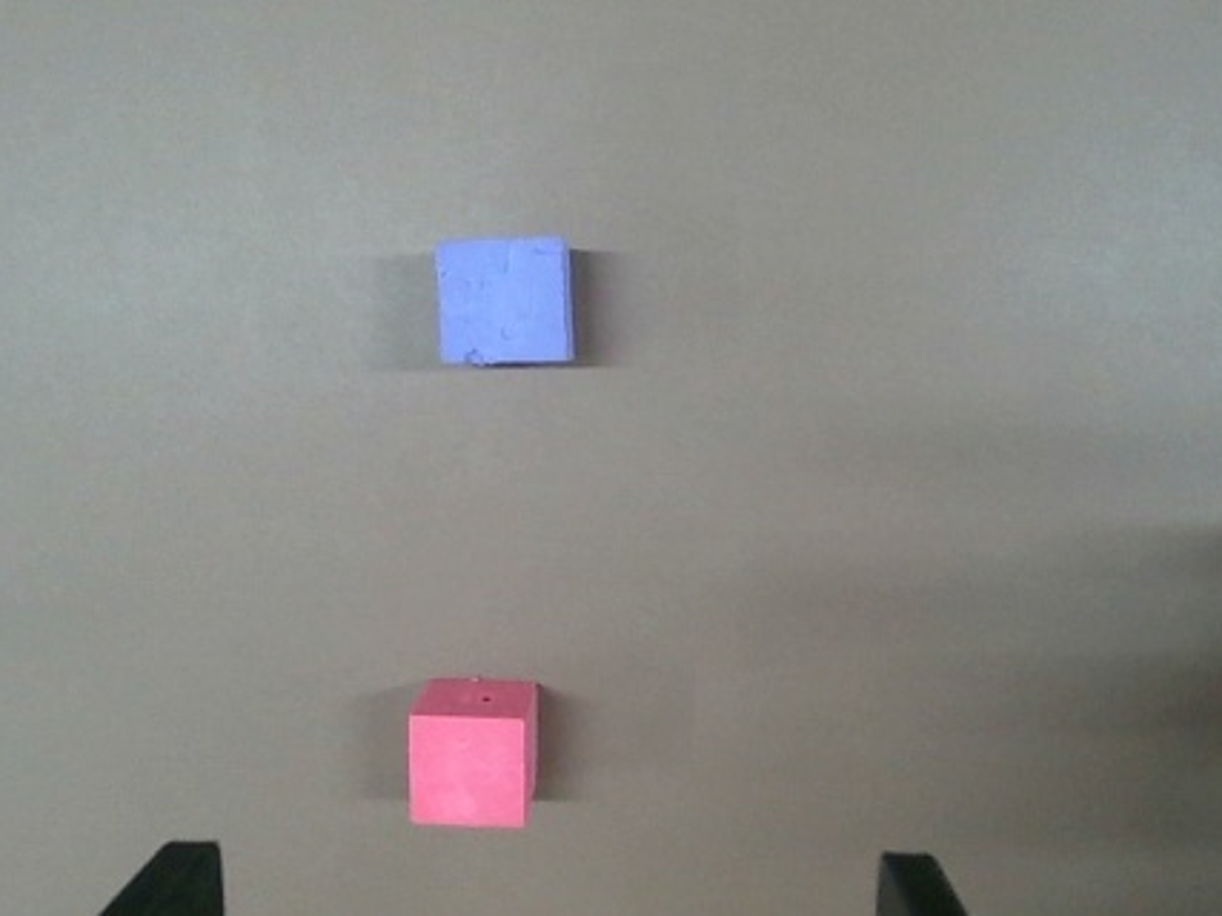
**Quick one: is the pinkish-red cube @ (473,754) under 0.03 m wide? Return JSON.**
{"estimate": false}

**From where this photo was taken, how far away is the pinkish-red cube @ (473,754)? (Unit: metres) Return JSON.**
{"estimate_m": 0.566}

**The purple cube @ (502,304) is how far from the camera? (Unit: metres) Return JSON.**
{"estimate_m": 0.534}

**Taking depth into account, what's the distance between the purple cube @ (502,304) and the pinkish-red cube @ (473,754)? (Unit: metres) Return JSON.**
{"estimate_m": 0.227}

